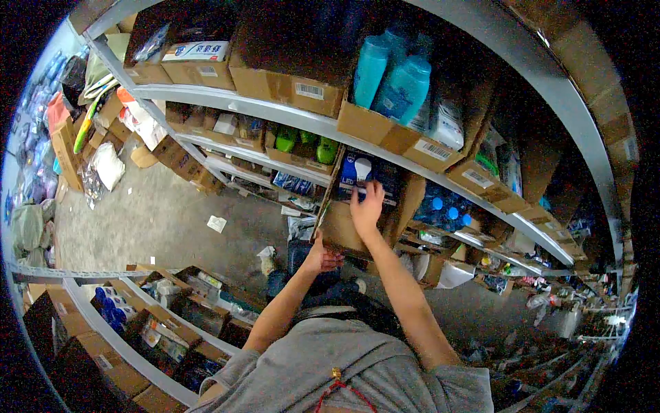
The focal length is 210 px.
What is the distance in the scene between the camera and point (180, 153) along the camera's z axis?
0.842m

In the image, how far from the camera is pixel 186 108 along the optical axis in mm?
544

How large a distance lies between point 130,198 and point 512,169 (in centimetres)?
229.1

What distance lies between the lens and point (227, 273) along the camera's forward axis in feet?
4.108

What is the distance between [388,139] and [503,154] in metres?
0.277

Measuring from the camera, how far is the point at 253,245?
133.6 cm

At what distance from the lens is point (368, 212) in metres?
0.450

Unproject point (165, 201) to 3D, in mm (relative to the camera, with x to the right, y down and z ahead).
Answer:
(-1268, -104, 1330)

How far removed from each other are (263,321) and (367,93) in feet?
1.366

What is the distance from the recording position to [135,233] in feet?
4.099

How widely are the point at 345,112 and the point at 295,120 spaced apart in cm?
11.1

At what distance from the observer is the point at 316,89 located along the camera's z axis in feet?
0.925

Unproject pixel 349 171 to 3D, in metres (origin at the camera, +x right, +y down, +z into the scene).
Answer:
(0.065, -0.114, 0.557)

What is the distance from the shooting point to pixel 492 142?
31.6cm

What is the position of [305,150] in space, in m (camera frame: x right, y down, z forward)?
(-0.059, -0.192, 0.609)

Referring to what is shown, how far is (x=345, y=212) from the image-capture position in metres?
0.542
